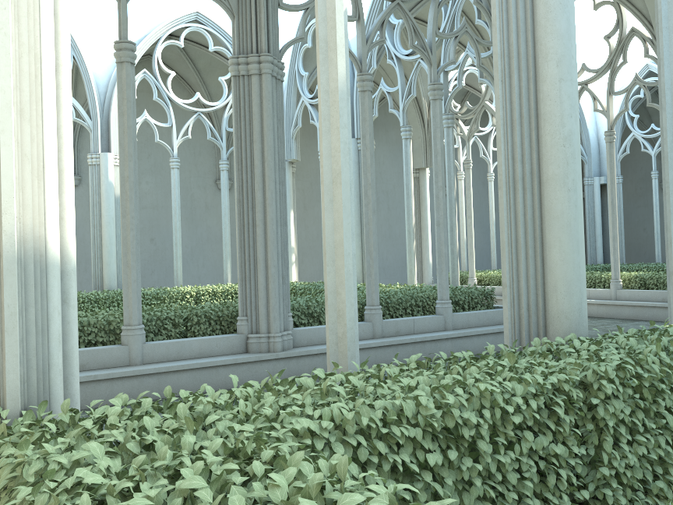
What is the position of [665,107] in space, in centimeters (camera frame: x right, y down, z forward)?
(275, -121, 571)

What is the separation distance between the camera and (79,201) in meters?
19.8

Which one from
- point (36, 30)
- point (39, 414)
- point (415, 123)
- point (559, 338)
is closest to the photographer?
point (39, 414)

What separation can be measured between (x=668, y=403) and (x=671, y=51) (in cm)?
331

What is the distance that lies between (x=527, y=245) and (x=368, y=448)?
2389mm

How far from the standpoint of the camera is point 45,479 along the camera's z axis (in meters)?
1.98

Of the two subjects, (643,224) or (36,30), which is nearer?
(36,30)

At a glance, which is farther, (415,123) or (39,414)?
(415,123)

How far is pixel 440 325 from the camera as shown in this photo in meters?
10.2

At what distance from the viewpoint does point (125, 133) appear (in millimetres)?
7923

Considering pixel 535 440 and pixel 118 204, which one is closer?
pixel 535 440

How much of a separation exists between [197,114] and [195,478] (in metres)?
16.2

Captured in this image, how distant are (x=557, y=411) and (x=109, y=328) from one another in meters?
6.09

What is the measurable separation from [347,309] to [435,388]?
39.7 inches

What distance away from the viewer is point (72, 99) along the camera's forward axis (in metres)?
15.7

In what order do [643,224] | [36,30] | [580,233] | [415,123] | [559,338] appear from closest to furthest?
[36,30] → [559,338] → [580,233] → [415,123] → [643,224]

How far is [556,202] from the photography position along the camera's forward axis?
460 centimetres

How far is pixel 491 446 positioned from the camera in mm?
3074

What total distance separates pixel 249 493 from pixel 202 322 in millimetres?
7029

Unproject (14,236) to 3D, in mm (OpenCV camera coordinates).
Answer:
(-1310, -65, 2834)

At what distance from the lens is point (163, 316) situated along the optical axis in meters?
8.51

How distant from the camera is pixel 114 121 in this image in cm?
1612

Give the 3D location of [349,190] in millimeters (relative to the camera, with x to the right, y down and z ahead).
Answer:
(75, -357, 3977)
